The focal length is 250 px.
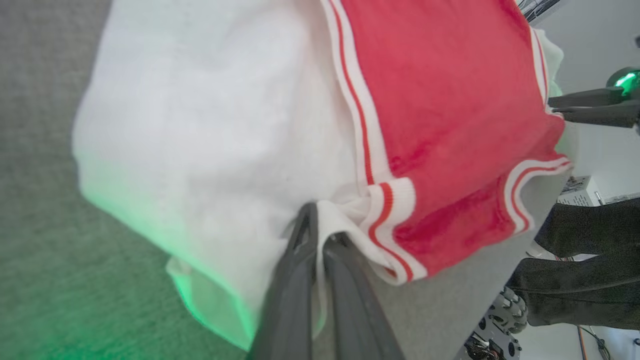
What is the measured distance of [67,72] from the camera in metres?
0.069

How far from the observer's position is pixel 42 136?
0.064m

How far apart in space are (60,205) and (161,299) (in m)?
0.038

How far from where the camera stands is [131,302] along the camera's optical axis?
68 millimetres

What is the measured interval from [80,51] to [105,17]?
1.4cm

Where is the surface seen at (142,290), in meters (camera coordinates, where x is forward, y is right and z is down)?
(0.070, -0.051, 0.034)

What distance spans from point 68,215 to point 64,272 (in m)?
0.015

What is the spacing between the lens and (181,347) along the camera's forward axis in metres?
0.072

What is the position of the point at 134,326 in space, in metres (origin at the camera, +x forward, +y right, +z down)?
(0.068, -0.052, 0.044)

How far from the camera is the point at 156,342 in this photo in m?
0.070

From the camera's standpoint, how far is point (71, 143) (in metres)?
0.067

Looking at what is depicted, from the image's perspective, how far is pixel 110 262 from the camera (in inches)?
2.63

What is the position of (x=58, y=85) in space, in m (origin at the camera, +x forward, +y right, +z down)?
(0.067, -0.075, -0.025)

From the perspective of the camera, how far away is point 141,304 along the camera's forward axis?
6.9 cm

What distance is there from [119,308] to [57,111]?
0.192 feet

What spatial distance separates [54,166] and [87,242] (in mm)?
23

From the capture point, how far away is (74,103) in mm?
68

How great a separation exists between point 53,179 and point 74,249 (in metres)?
0.020
